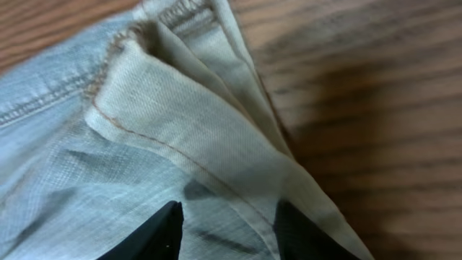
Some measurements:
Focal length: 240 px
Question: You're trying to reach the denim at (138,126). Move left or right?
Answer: left

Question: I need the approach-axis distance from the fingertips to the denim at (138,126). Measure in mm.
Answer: 17

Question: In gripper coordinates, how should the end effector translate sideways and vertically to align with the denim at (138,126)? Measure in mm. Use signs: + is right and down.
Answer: -37, -32

